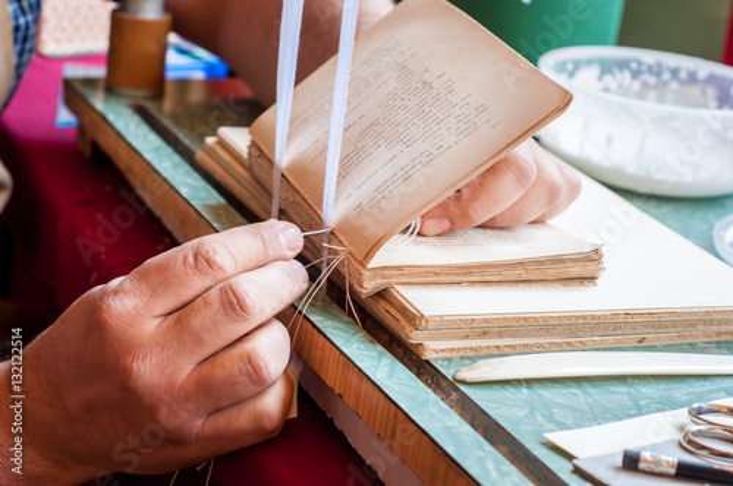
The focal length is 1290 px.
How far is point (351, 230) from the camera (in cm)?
61.0
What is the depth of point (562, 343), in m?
0.605
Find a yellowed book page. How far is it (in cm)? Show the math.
Location: (480, 246)
Edge pixels: (371, 261), (597, 243)
Size in the image = sqrt((597 - 371)^2 + (261 - 243)^2) = 227 px
True size ≈ 11.0 cm
Distance = focal length * true size / size in the image = 1290 * 11.0 / 227 = 62.5 cm
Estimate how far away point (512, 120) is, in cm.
59.6
